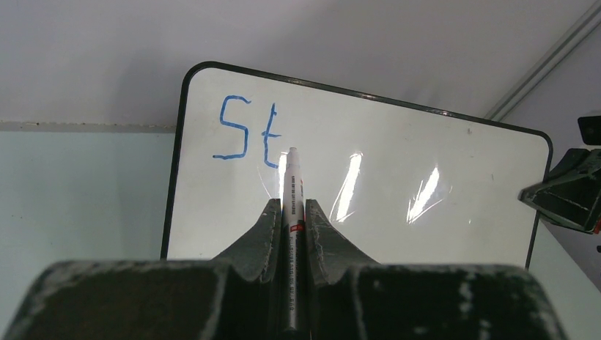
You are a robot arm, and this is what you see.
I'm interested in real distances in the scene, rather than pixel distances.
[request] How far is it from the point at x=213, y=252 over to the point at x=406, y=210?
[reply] Approximately 20 cm
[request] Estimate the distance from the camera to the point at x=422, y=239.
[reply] Approximately 34 cm
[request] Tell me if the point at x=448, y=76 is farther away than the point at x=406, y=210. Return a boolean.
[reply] True
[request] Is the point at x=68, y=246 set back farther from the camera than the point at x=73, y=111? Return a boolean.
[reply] False
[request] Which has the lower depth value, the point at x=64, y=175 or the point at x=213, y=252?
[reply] The point at x=213, y=252
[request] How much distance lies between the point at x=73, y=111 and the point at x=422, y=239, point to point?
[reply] Approximately 51 cm
